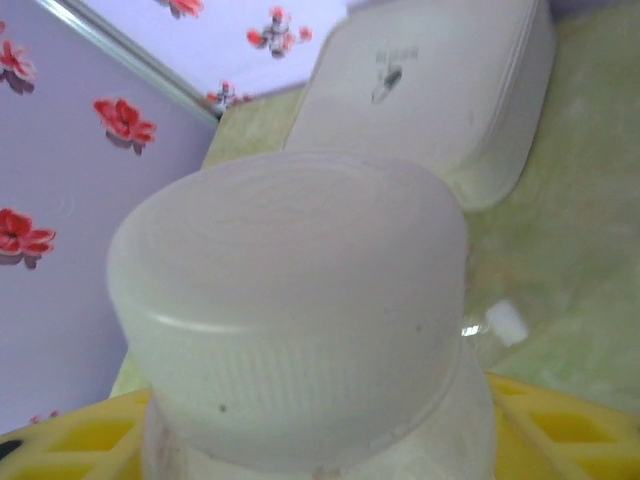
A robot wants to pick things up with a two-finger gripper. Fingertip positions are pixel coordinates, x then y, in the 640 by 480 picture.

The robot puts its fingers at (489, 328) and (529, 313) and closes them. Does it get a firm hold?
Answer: Yes

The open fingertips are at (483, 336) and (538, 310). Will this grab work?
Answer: Yes

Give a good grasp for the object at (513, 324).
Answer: [[469, 333], [560, 318]]

